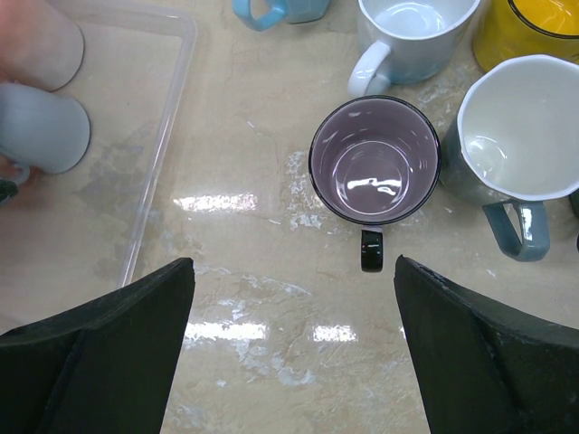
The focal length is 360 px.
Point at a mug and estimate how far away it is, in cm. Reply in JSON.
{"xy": [374, 151], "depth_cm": 31.6}
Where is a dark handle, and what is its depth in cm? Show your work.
Location: (373, 246)
Opposite edges: (372, 231), (372, 271)
Apparent size = 271 - 231 = 40 px
Actual size ≈ 3.0 cm
Distance from the camera = focal length · actual size / apparent size = 360 · 3.0 / 40 = 27.0 cm
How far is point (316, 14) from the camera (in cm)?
32.7
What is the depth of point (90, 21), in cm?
38.8
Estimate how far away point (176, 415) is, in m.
0.352
